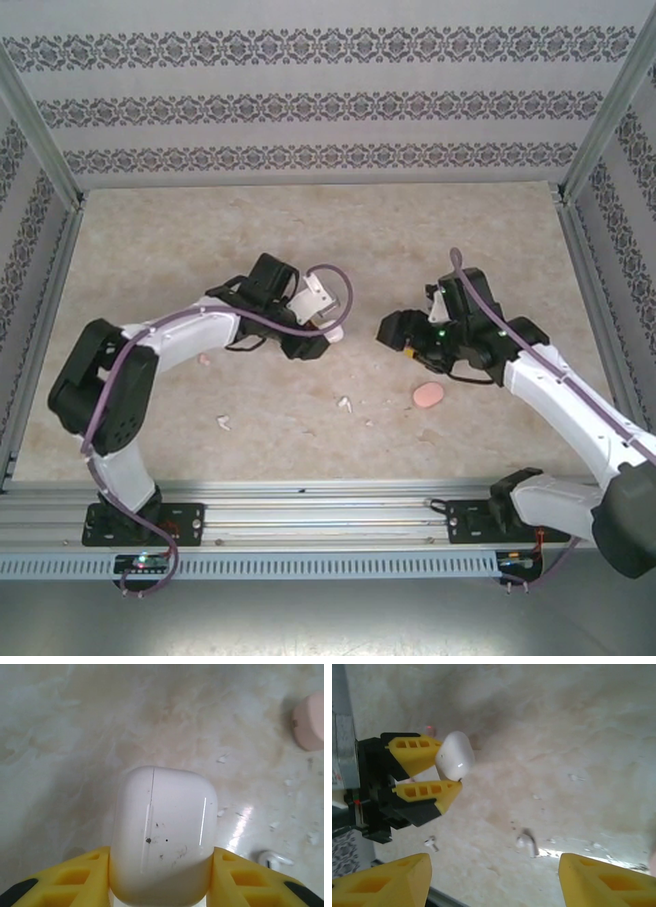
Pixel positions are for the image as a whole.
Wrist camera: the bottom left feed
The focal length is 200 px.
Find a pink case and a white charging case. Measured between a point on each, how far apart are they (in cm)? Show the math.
Pink case: at (310, 721), depth ≈ 19.2 cm
White charging case: at (162, 836), depth ≈ 7.6 cm
Offset in the image plane ≈ 16.8 cm
Depth offset = 19.2 - 7.6 = 11.6 cm
Straight-line distance = √(offset in the image plane² + depth offset²) = √(16.8² + 11.6²) = 20.4 cm
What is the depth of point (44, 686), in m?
0.18
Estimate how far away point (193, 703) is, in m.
0.20
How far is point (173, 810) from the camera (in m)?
0.08
